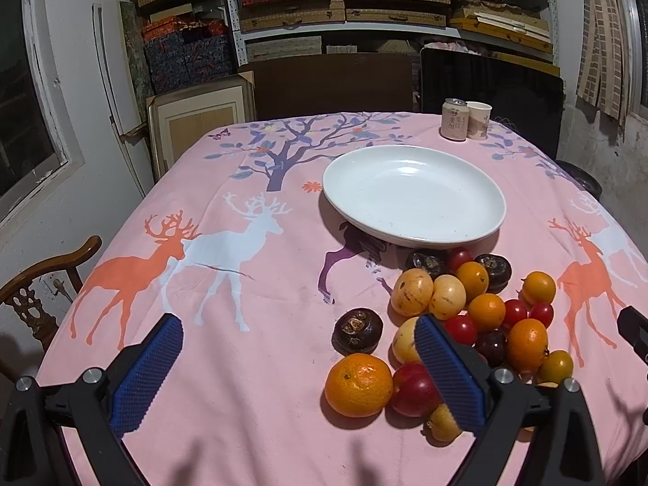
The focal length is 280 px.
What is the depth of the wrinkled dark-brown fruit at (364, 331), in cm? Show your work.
Real size ≈ 4.0 cm
Edges: (333, 331), (382, 331)
Size in the image = 382 - 333 = 49 px
Depth = focal length · real size / size in the image = 280 · 4.0 / 49 = 22.9 cm
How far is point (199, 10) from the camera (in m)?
1.418
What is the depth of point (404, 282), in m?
0.231
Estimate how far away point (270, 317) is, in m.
0.252
